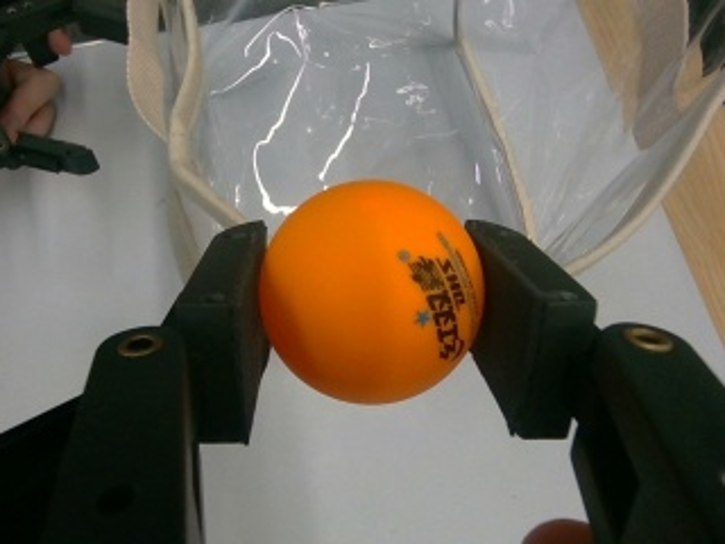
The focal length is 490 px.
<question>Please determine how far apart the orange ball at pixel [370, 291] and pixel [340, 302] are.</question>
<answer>~0.5 cm</answer>
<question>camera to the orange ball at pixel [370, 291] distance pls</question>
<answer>The orange ball at pixel [370, 291] sits about 8.5 cm away.</answer>
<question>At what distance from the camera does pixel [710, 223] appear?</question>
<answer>About 39.3 cm.</answer>
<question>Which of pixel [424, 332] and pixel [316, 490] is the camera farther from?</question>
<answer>Pixel [316, 490] is further away.</answer>
